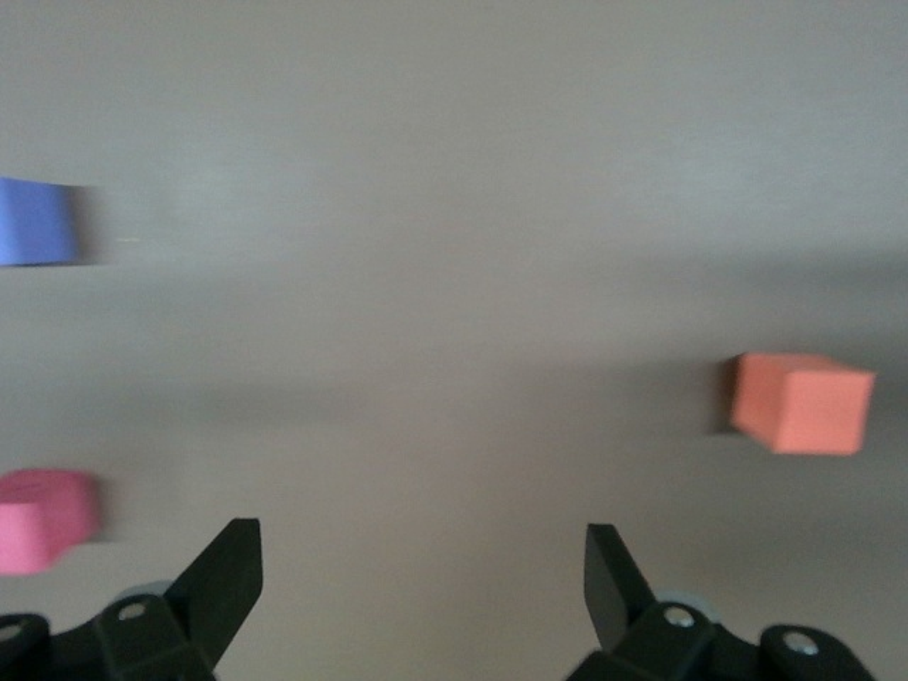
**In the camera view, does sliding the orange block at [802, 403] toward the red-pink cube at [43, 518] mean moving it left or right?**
Left.

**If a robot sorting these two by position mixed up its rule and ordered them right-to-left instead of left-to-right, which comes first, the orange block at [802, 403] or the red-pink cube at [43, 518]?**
The orange block.

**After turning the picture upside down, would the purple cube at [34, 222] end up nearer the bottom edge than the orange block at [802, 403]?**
Yes.

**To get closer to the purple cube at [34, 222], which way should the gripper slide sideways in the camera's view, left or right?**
Left.

